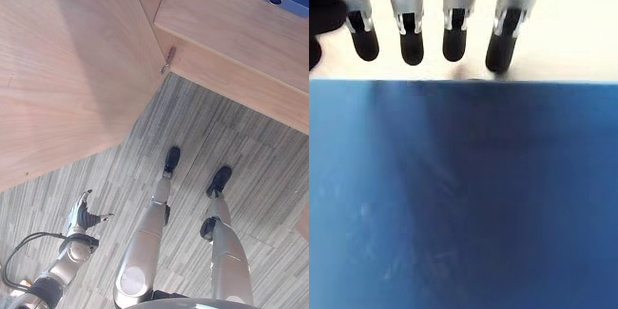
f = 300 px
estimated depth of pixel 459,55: 16.7 cm
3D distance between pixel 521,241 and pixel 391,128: 8.1 cm
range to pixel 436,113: 15.8 cm
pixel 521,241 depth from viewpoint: 14.9 cm
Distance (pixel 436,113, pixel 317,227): 8.8 cm
